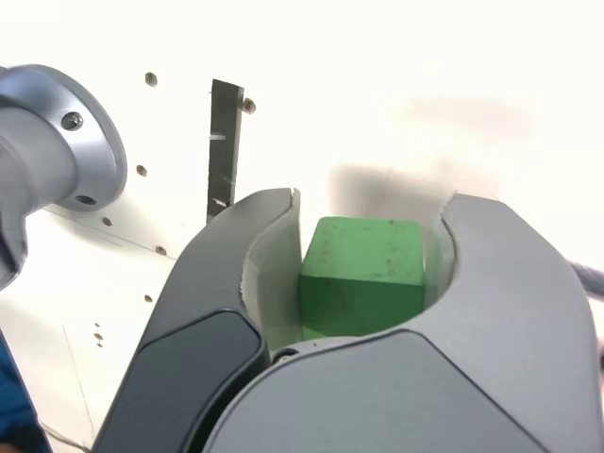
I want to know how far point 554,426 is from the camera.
~4.8 cm

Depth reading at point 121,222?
~29.7 cm

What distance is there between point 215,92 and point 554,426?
~21.4 cm

